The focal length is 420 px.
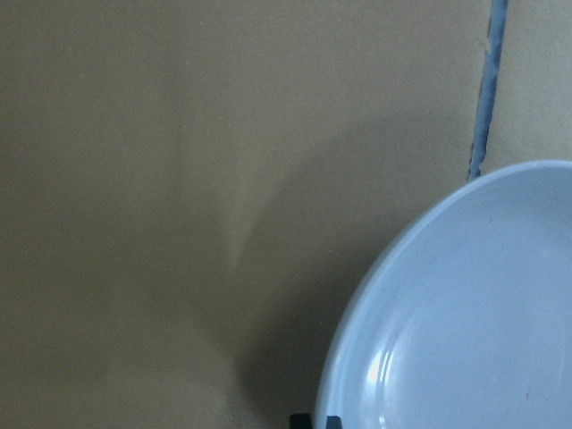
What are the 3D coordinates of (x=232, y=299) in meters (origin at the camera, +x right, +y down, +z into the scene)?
(-0.022, 0.034, 0.168)

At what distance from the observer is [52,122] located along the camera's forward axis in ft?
0.455

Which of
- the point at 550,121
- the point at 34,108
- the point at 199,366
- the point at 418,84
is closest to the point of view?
the point at 34,108

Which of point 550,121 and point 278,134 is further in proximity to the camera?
point 550,121

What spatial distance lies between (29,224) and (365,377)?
143mm

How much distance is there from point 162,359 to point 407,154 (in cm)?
13.7

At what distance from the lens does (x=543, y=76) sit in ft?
0.712

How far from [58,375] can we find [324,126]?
0.454 feet

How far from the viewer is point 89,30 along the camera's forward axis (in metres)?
0.140

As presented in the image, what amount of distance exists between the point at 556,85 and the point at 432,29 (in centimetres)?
8.5

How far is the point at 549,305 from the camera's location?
0.207m

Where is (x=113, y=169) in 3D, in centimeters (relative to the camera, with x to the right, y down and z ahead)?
(-6.1, -1.7, 14.7)

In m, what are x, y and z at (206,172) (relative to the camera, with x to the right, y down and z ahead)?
(-0.030, -0.017, 0.159)

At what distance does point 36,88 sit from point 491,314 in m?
0.211

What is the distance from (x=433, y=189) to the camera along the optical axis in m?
0.198

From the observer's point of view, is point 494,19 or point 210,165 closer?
point 210,165

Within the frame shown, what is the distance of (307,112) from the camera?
0.171 m

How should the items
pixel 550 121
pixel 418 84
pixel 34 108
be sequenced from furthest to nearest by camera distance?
pixel 550 121, pixel 418 84, pixel 34 108

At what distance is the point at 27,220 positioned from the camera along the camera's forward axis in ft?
0.456

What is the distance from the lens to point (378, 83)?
182 millimetres

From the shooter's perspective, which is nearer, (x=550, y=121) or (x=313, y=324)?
(x=313, y=324)

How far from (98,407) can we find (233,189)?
3.74 inches

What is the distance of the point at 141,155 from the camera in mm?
150
